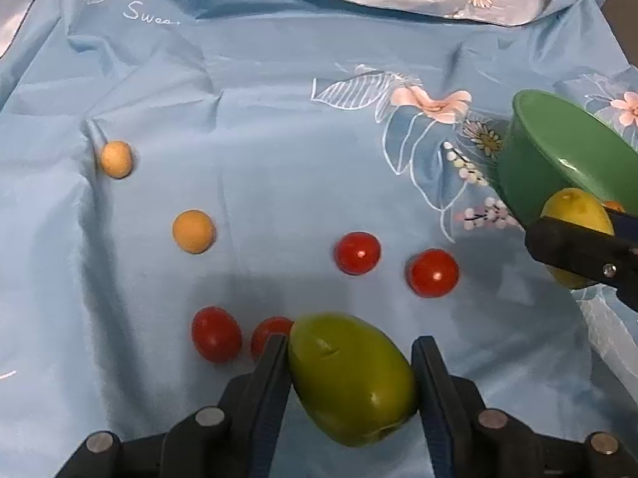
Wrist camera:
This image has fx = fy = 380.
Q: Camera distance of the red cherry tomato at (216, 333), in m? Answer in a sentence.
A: Relative to the camera, the red cherry tomato at (216, 333) sits at a depth of 0.176 m.
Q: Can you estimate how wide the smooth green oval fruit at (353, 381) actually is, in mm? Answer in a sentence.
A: The width of the smooth green oval fruit at (353, 381) is 32 mm.
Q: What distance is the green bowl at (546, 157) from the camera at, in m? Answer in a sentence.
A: Relative to the camera, the green bowl at (546, 157) sits at a depth of 0.252 m.
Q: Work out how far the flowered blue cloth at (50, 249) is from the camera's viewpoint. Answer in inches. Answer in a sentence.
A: The flowered blue cloth at (50, 249) is at a depth of 6.7 in.
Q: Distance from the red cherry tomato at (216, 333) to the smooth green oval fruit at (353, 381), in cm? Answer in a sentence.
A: As the crow flies, the smooth green oval fruit at (353, 381) to the red cherry tomato at (216, 333) is 10.7 cm.
